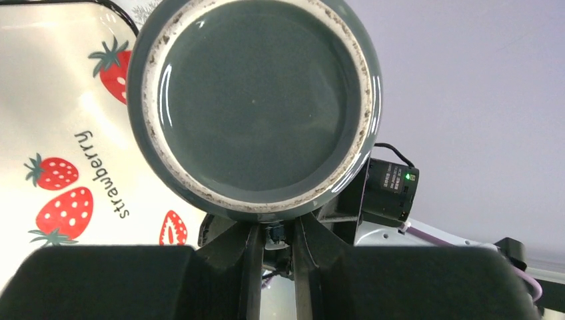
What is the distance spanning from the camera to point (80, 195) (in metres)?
0.296

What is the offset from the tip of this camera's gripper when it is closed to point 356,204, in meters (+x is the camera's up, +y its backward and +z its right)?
(-0.010, -0.053, 0.053)

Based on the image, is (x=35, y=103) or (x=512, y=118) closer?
(x=35, y=103)

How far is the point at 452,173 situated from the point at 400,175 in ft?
1.448

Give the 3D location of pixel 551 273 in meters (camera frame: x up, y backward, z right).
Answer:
(-0.242, -0.627, 0.590)

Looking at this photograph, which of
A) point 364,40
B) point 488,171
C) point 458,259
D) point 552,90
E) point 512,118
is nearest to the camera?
point 458,259

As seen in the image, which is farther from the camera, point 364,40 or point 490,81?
point 490,81

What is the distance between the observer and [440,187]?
2.167ft

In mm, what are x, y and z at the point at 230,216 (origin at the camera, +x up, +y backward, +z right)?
(-18, -98, -18)

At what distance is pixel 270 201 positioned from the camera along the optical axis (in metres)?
0.094

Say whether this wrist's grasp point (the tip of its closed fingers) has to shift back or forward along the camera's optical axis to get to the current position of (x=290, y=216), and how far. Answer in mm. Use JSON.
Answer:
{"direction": "back", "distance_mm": 51}

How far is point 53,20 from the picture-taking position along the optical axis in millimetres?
270

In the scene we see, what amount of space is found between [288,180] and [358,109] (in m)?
0.032

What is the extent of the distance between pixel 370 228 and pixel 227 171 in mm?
267

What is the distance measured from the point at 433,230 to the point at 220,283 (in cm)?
35.6

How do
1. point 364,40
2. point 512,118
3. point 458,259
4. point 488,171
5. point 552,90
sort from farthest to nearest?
point 488,171, point 512,118, point 552,90, point 364,40, point 458,259

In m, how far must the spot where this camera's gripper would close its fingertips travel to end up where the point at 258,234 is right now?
0.054

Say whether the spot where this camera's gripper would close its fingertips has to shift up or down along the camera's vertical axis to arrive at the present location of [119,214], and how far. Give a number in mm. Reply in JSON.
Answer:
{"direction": "down", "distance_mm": 41}

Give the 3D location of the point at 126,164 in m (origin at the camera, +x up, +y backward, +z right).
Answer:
(-0.001, -0.338, -0.186)

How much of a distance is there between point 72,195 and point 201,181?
0.906ft

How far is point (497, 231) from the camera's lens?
25.73 inches

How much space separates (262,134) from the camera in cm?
9.1

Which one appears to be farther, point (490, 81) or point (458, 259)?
point (490, 81)

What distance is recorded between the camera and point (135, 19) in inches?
13.57

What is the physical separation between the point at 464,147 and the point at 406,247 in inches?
26.04

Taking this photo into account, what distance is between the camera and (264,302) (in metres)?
0.596

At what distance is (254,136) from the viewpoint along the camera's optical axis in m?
0.090
